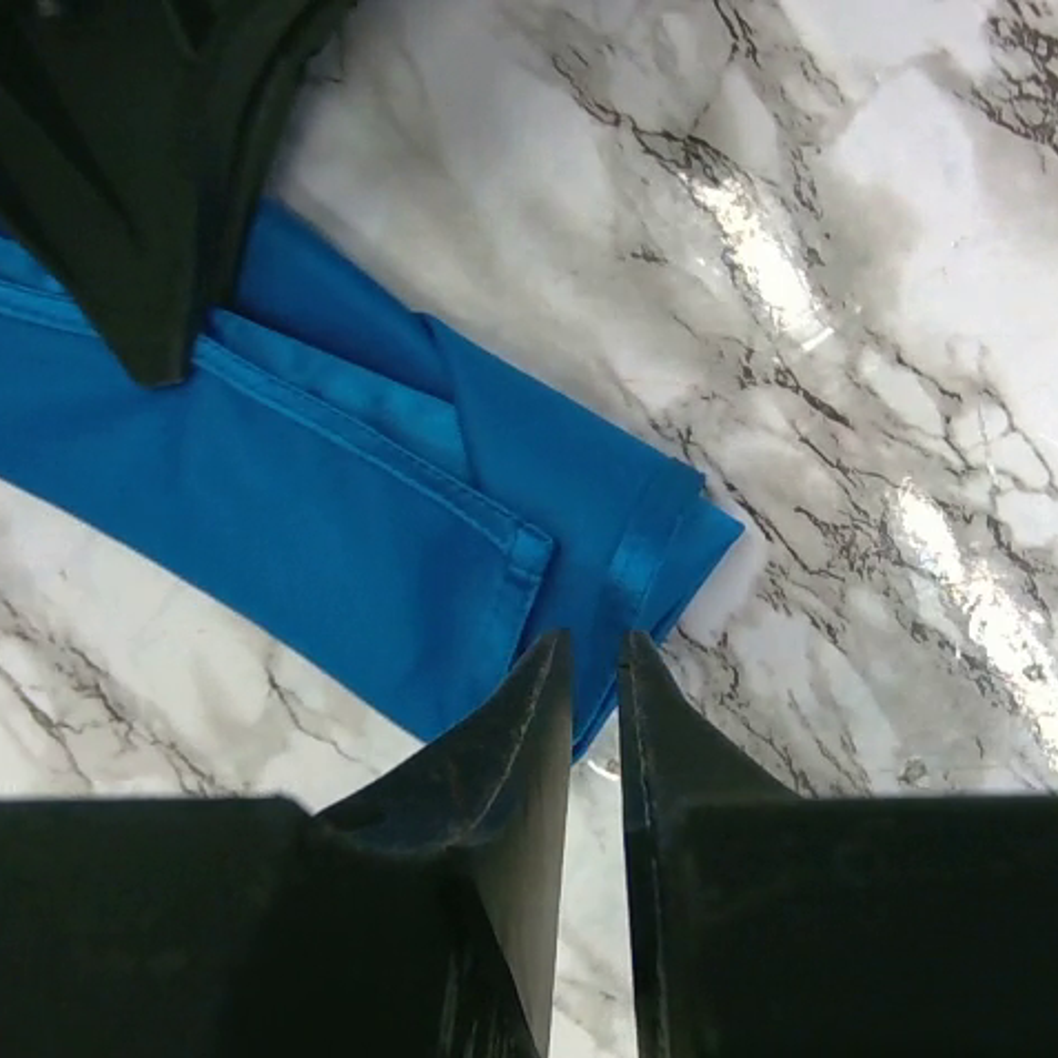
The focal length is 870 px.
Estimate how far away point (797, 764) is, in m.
0.204
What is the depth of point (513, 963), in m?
0.083
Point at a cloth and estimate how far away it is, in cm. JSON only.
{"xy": [364, 482], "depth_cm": 19.2}
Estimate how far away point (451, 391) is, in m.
0.187
